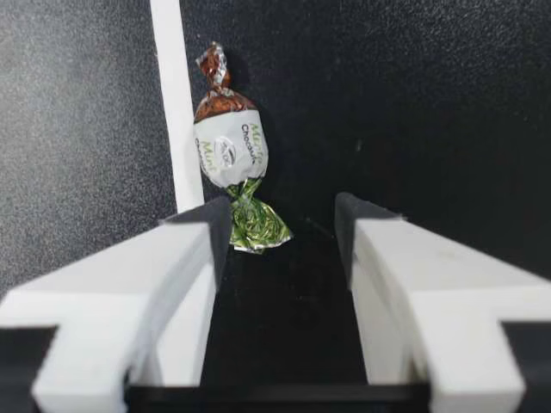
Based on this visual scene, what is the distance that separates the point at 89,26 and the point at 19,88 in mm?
29

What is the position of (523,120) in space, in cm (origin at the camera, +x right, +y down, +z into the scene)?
(7.6, -2.9, 16.6)

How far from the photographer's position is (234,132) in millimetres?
154

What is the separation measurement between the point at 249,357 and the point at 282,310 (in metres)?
0.019

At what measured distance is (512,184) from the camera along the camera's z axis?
0.168 meters

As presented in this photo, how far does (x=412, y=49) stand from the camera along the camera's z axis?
165 millimetres

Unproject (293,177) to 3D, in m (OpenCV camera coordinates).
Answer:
(0.006, -0.011, 0.170)

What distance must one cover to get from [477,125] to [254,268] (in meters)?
0.081

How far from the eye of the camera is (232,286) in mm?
173

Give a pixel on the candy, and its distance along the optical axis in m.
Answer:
[231,158], 0.154 m

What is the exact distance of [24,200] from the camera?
174 millimetres

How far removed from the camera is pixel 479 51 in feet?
0.540

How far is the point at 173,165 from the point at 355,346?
0.081 meters

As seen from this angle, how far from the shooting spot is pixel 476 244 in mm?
169

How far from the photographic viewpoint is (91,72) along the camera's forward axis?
170mm
